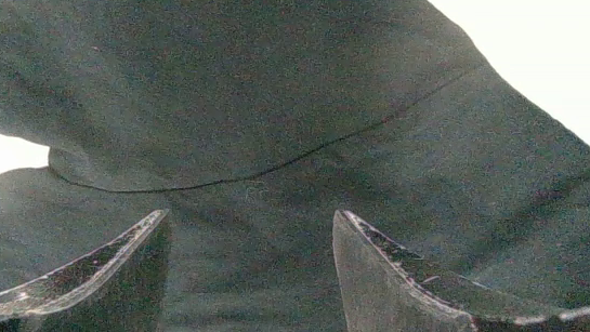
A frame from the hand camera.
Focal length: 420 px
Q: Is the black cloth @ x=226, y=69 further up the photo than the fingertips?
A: yes
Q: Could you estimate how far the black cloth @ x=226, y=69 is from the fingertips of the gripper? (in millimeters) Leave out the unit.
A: 80
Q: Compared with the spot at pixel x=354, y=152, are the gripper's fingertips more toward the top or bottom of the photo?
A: bottom
